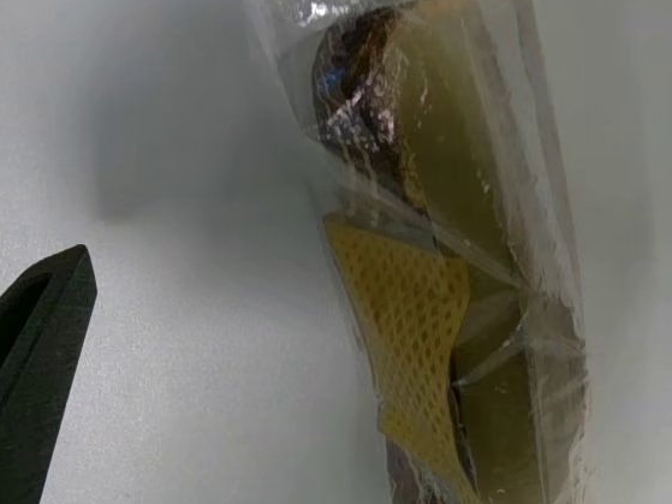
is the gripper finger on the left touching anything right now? No, the visible part of the finger is clear of any object.
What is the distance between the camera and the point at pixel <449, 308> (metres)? 0.108
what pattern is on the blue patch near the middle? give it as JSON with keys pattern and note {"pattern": "diamond-like grid", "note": "the patch is yellow, not blue"}
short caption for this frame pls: Item in clear plastic on a pale surface
